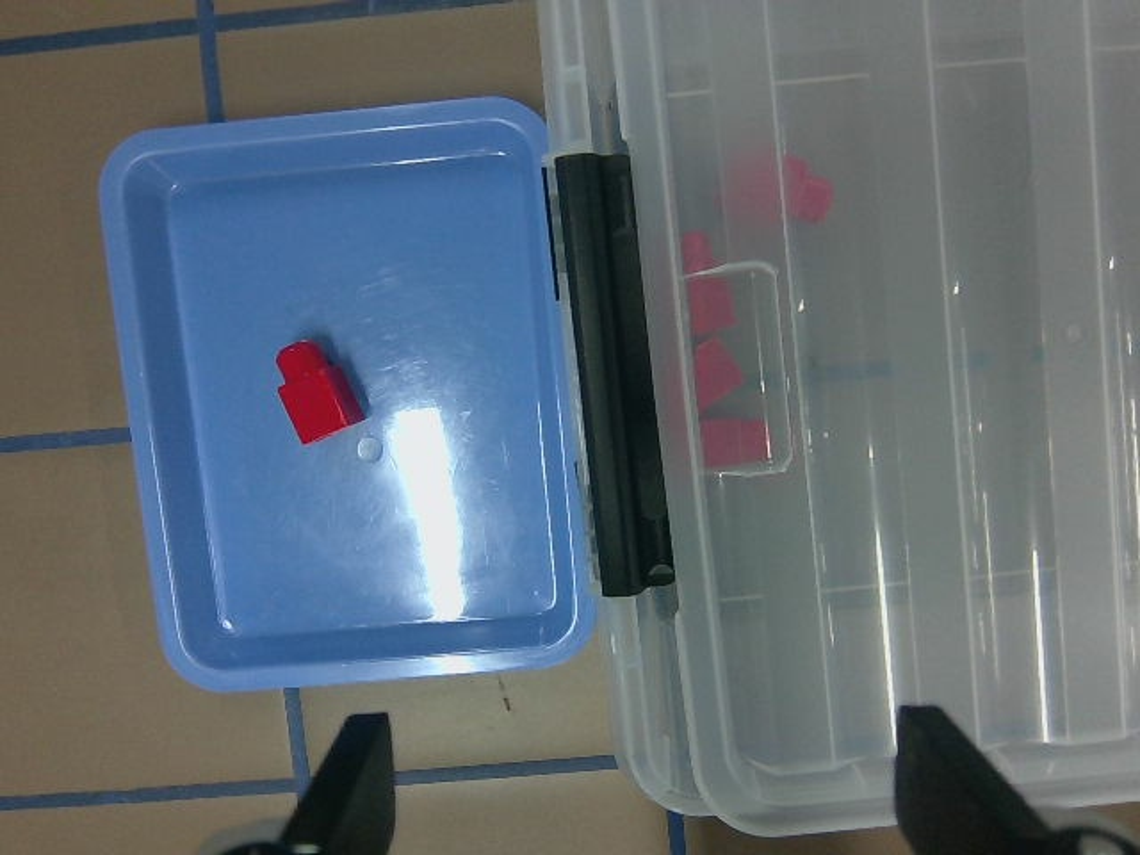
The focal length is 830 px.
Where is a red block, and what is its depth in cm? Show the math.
Location: (317, 399)
Opposite edges: (291, 344), (335, 432)
Apparent span = √((335 − 291)² + (432 − 344)²) = 98 px
Actual span ≈ 5.8 cm
Distance = focal length × actual span / apparent span = 830 × 5.8 / 98 = 49.1 cm
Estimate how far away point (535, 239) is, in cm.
49.6
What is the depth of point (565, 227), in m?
0.322
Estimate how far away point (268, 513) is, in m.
0.518
